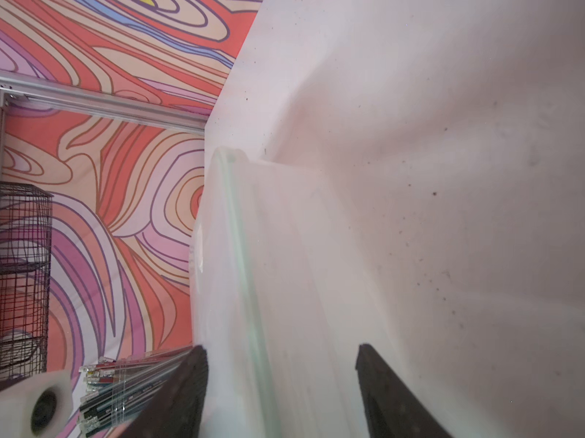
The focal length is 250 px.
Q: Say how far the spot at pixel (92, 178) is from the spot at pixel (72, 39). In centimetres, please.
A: Approximately 23.2 cm.
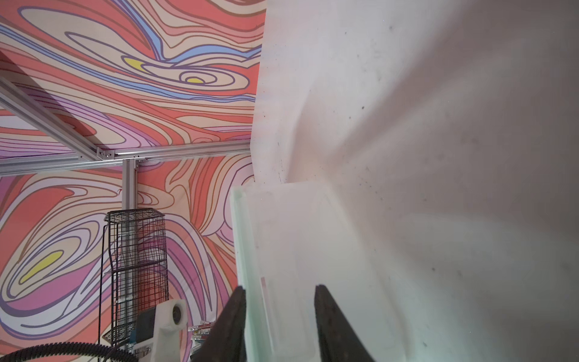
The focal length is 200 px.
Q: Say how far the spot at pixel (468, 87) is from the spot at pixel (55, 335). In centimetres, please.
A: Approximately 82.3 cm.
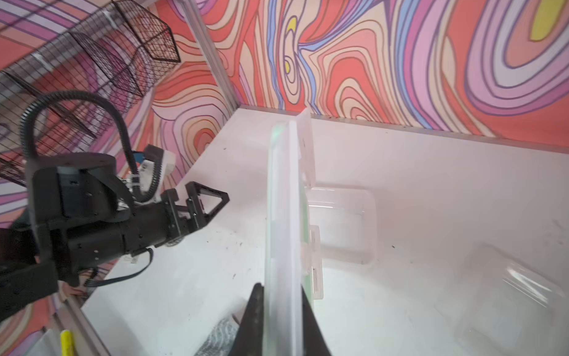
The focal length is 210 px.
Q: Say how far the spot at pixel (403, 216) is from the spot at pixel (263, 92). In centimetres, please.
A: Approximately 55.8 cm.
